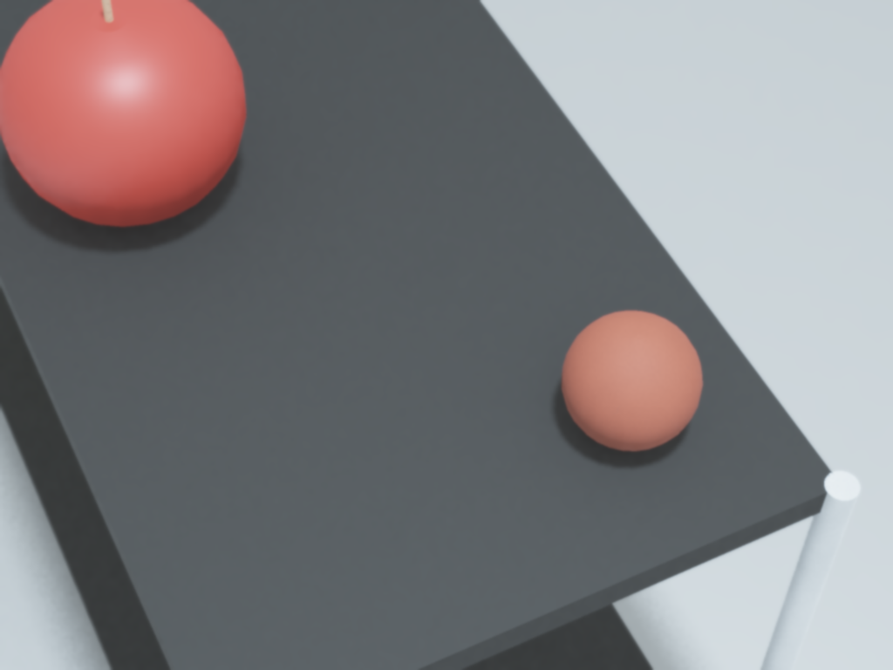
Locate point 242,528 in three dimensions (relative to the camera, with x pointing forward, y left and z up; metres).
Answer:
(0.500, 0.057, -0.054)

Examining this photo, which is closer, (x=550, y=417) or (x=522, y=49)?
(x=550, y=417)

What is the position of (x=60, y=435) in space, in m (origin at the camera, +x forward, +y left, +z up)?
(0.774, 0.167, -0.043)

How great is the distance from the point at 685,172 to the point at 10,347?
1.114 feet

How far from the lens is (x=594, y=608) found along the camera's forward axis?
497mm

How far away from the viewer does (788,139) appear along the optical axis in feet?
2.99

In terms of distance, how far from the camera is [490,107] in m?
0.60

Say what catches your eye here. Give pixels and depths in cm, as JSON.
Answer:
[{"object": "ball", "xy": [631, 380], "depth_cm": 49.0}]

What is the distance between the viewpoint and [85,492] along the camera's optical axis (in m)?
0.76

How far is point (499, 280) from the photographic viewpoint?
0.56 metres

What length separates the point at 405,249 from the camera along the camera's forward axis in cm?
56.5

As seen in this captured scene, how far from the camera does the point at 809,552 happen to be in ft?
1.76

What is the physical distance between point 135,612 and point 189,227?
0.22 metres

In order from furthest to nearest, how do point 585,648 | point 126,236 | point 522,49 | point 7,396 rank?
point 522,49
point 7,396
point 585,648
point 126,236

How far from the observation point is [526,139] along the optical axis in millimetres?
596

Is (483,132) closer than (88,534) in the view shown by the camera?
Yes

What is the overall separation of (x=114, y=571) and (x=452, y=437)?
10.30 inches

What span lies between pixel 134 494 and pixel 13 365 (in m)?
0.31
